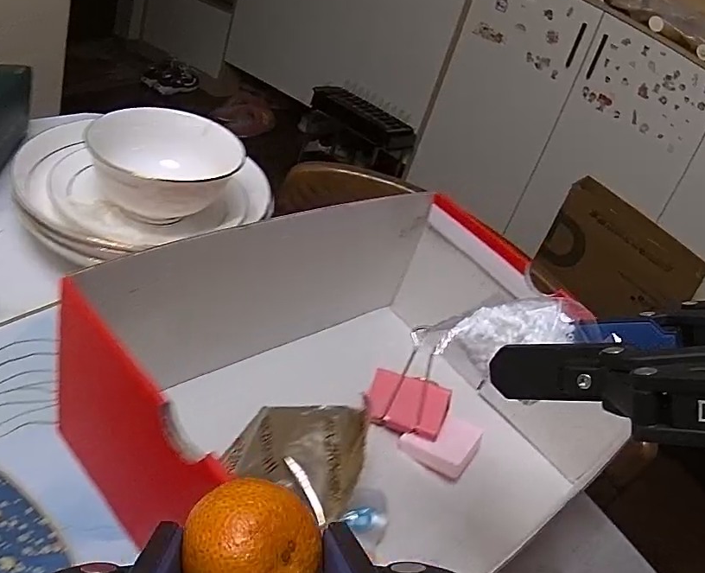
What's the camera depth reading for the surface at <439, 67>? 203 cm
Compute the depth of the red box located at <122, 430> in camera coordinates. 26 cm
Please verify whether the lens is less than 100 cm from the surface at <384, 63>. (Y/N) N
